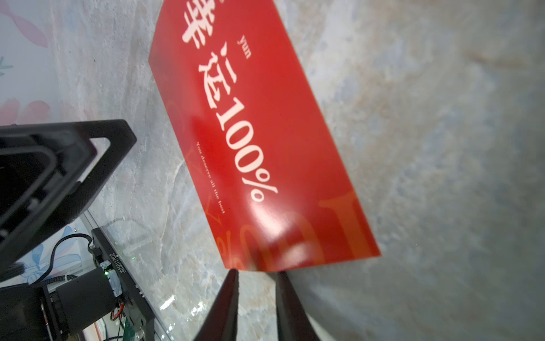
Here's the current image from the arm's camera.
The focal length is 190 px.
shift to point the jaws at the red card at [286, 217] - 1.1 cm right, 3.1 cm up
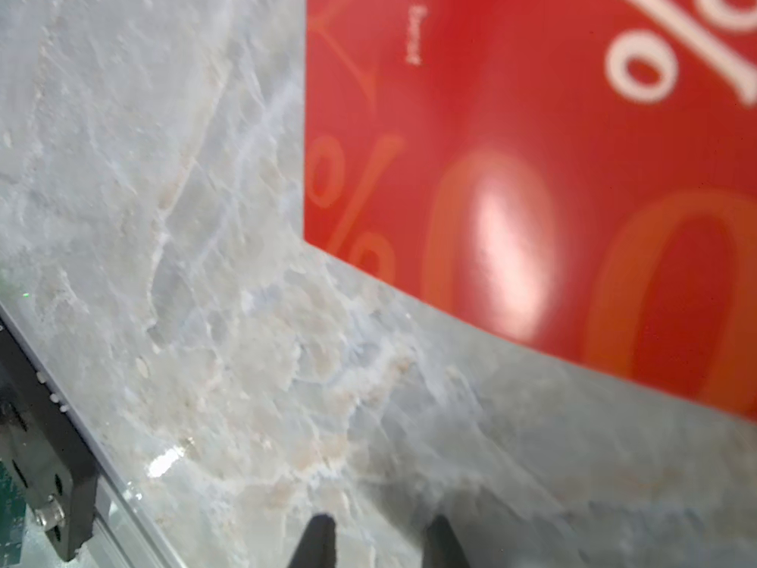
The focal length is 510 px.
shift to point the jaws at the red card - 3.5 cm right, 8.0 cm up
